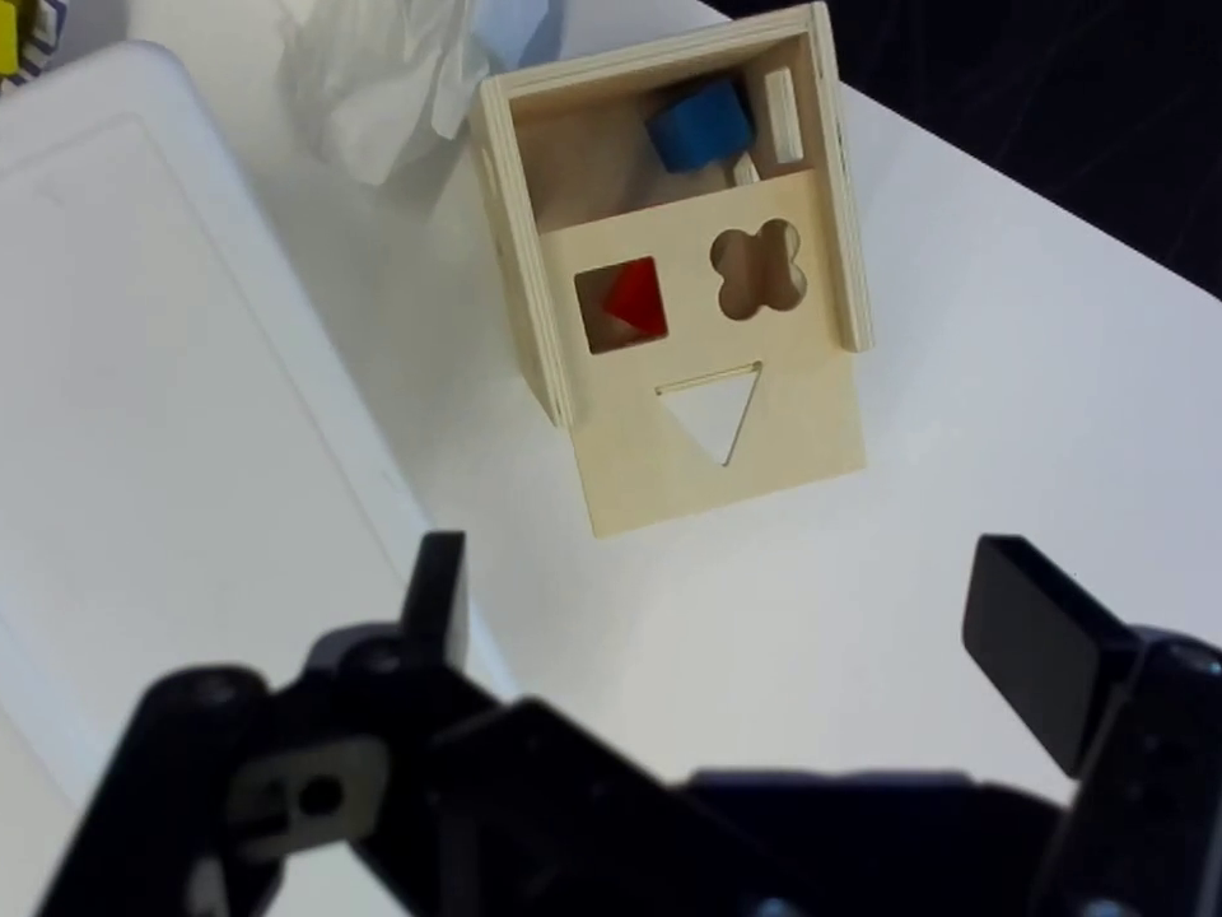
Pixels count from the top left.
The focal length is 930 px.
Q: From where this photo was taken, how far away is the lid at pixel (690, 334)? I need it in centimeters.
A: Approx. 39.5 centimeters
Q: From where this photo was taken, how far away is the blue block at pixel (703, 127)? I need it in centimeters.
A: Approx. 43.7 centimeters
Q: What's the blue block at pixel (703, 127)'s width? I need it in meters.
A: Approx. 0.034 meters
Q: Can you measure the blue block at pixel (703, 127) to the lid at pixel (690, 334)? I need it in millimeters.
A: Approx. 111 millimeters
